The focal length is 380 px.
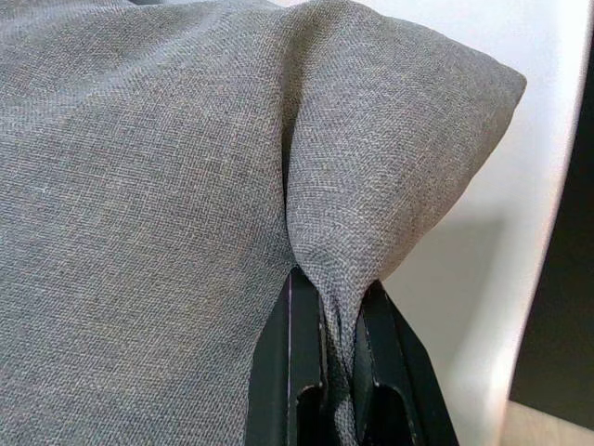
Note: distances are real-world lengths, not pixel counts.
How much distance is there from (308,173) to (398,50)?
2.26 inches

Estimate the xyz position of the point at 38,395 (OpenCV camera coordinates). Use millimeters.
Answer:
(-59, 40, 85)

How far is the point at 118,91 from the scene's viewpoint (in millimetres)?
109

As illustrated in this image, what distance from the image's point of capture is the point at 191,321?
0.309 feet

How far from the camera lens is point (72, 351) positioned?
88 millimetres

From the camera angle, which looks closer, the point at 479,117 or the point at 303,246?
the point at 303,246

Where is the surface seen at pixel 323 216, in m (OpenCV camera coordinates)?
(0.006, 0.000, 0.088)

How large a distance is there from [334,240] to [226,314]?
3.6 centimetres

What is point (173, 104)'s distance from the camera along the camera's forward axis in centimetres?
10.7

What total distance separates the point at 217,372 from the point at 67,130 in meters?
0.077

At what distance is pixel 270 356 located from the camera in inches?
2.86

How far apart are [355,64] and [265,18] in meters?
0.034

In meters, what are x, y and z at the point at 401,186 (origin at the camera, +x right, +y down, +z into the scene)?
(0.025, -0.008, 0.092)

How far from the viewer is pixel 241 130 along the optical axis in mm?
107

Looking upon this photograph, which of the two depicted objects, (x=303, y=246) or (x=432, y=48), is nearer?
(x=303, y=246)

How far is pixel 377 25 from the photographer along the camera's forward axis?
12.8 cm

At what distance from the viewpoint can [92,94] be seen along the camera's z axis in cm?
11.0

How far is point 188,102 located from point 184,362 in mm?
70

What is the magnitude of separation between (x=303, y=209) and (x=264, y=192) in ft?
0.059

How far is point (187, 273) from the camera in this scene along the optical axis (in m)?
0.098
